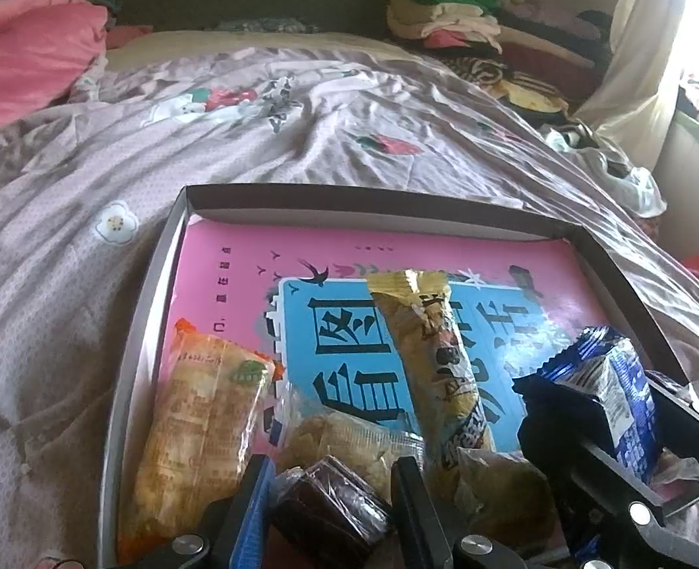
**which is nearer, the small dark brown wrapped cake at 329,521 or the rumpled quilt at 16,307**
The small dark brown wrapped cake

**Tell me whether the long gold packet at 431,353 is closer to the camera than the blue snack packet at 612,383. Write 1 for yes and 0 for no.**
0

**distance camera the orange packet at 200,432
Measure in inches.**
4.9 inches

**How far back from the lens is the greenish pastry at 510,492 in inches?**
4.5 inches

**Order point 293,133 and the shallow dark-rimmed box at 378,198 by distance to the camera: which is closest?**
The shallow dark-rimmed box at 378,198

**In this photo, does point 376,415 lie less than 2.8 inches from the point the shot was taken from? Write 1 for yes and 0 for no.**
0

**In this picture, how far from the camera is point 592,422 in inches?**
4.0 inches

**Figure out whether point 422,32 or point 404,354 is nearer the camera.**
Point 404,354

